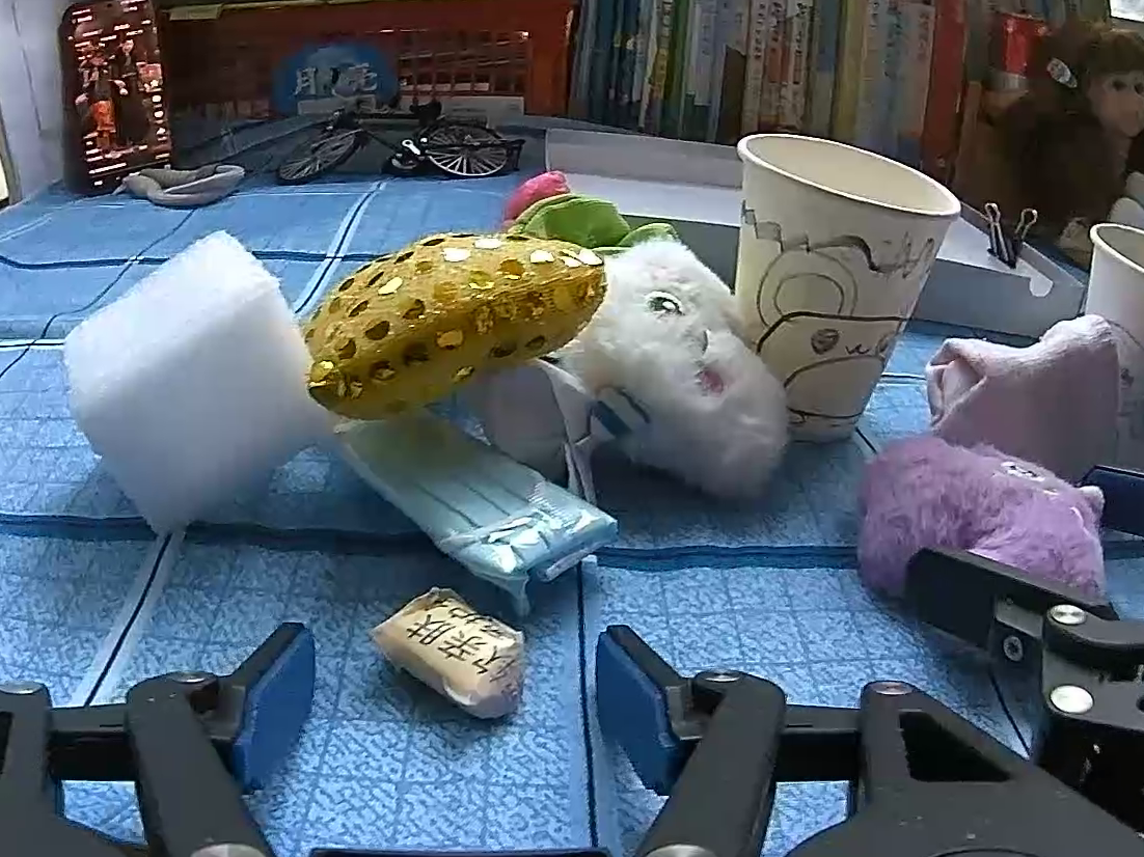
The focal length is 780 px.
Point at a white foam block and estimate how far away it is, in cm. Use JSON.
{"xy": [186, 391], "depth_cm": 18.0}
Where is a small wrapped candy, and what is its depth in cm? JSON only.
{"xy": [454, 666], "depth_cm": 15.1}
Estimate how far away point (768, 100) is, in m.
0.595
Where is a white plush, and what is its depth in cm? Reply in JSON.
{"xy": [682, 381], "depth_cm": 20.5}
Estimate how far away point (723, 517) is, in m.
0.210
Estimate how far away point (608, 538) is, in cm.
18.9
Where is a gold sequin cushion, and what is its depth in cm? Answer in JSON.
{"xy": [456, 324], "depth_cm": 17.5}
